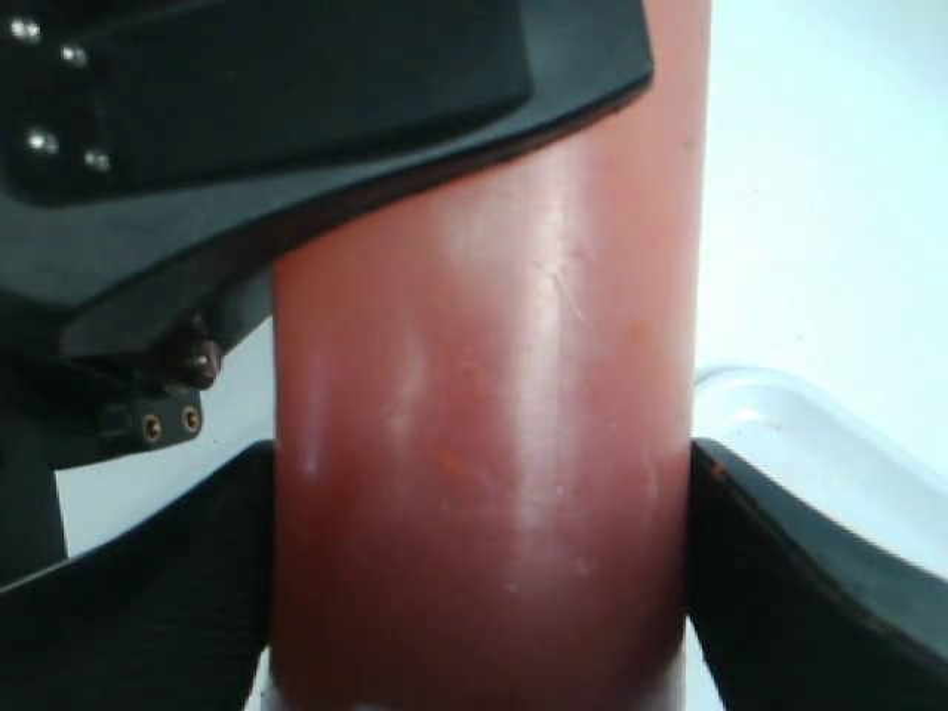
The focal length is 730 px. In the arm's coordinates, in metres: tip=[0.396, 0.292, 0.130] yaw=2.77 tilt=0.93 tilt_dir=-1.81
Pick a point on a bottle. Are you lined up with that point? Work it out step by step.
Bottle: pixel (489, 443)
Going straight down, the gripper lands at: (482, 530)
Error right in the image ≈ 0.007 m
Error up in the image ≈ -0.002 m
Image right, in the arm's axes = (cos(yaw), sin(yaw)) = (cos(2.77), sin(2.77)) = (-0.932, 0.363)
Image up, in the arm's axes = (-sin(yaw), cos(yaw)) = (-0.363, -0.932)
Move = error right × image right + error up × image up = 0.007 × (-0.932, 0.363) + (-0.002) × (-0.363, -0.932) = (-0.006, 0.004) m
Target = tip + move = (0.396, 0.292) + (-0.006, 0.004) = (0.390, 0.296) m
Distance to move = √((-0.006)² + 0.004²) = 0.007 m
Lined up (within 0.02 m)? 0.007 < 0.02, so yes
